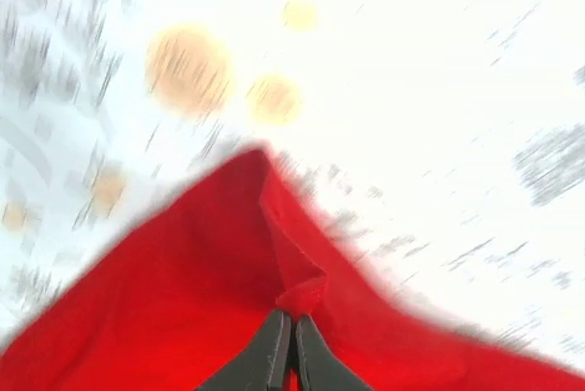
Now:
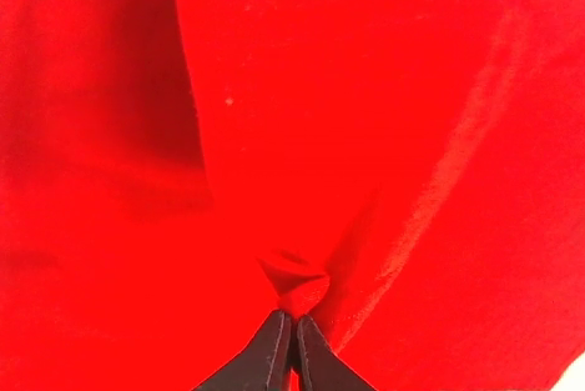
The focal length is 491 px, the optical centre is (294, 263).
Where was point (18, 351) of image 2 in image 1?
out of view
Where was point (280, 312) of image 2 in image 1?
on the gripper
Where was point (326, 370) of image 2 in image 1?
on the gripper
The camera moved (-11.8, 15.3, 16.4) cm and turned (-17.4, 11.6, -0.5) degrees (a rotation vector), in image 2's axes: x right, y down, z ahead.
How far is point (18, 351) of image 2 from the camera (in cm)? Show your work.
Same point in image 1: out of view, so can't triangulate
Depth by eye ≈ 20.1 cm
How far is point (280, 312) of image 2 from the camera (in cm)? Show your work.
Same point in image 1: it moves with the camera, so can't triangulate
Depth by eye ≈ 14.0 cm
